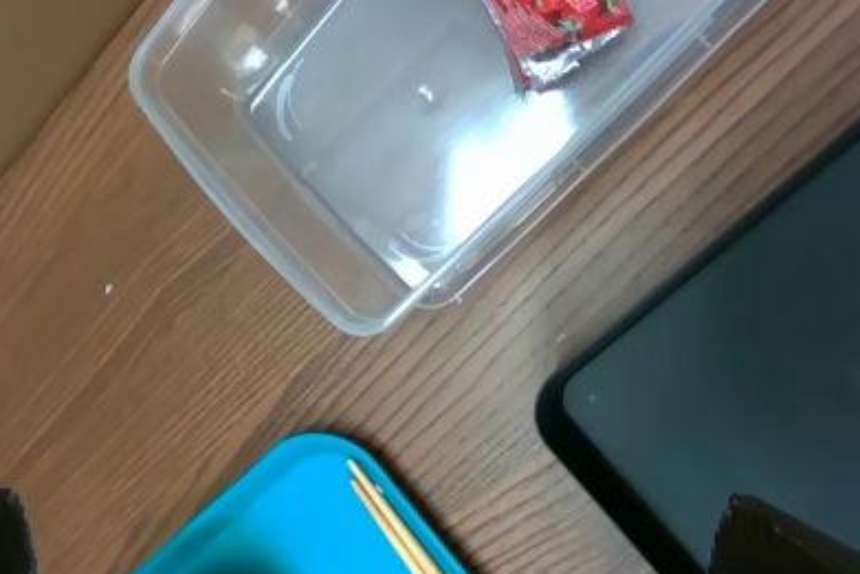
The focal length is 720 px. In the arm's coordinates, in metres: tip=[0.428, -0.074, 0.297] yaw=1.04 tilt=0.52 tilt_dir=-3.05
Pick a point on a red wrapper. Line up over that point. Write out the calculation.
Red wrapper: pixel (557, 7)
Going straight down, the gripper lands at: (549, 326)
Gap right in the picture ≈ 0.005 m
Gap up in the picture ≈ 0.164 m
Picture right, in the arm's axes = (cos(yaw), sin(yaw)) = (cos(1.04), sin(1.04)) = (0.506, 0.862)
Picture up, in the arm's axes = (-sin(yaw), cos(yaw)) = (-0.862, 0.506)
Move = gap right × picture right + gap up × picture up = 0.005 × (0.506, 0.862) + 0.164 × (-0.862, 0.506) = (-0.139, 0.087) m
Goal = tip + move = (0.428, -0.074) + (-0.139, 0.087) = (0.289, 0.013) m
Length of the move = √((-0.139)² + 0.087²) = 0.164 m
Already lined up (within 0.02 m)? 0.164 ≥ 0.02, so no
